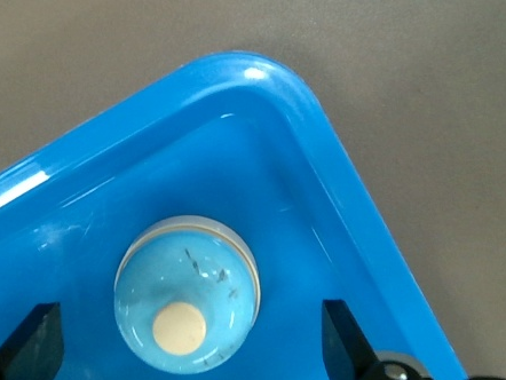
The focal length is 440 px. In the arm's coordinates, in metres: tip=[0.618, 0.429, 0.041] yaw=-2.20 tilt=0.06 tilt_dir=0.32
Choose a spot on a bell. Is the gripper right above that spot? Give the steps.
Bell: pixel (188, 297)
Spot straight below the gripper: (190, 309)
Offset right in the image ~ -0.002 m
Offset up in the image ~ 0.003 m
Image right, in the arm's axes = (cos(yaw), sin(yaw)) = (cos(-2.20), sin(-2.20)) = (-0.589, -0.808)
Image up, in the arm's axes = (-sin(yaw), cos(yaw)) = (0.808, -0.589)
Move = offset right * image right + offset up * image up = -0.002 * (-0.589, -0.808) + 0.003 * (0.808, -0.589) = (0.004, 0.000) m
Target = tip + move = (0.618, 0.429) + (0.004, 0.000) = (0.622, 0.429) m
Length of the move = sqrt(0.004**2 + 0.000**2) = 0.004 m
Lined up (within 0.02 m)? 0.004 < 0.02, so yes
